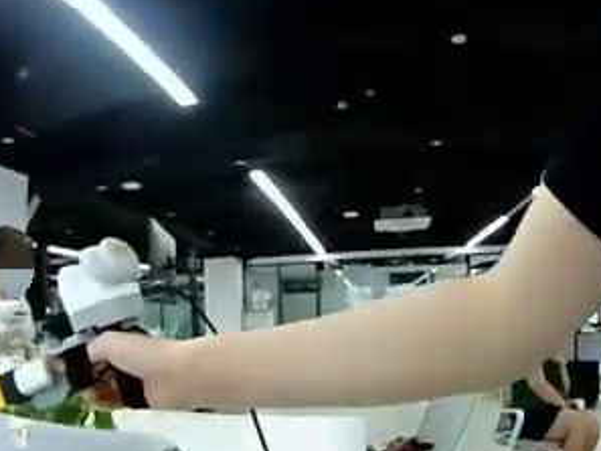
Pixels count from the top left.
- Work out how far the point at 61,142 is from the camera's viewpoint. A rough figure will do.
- ~329 centimeters
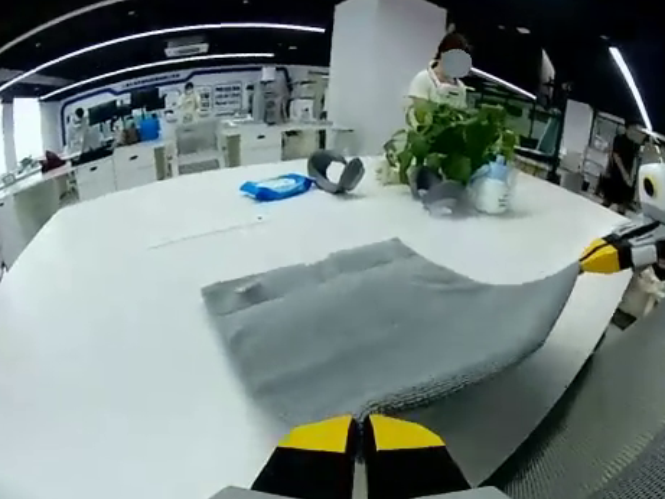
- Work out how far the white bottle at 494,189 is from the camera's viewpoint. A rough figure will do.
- ~71 centimeters
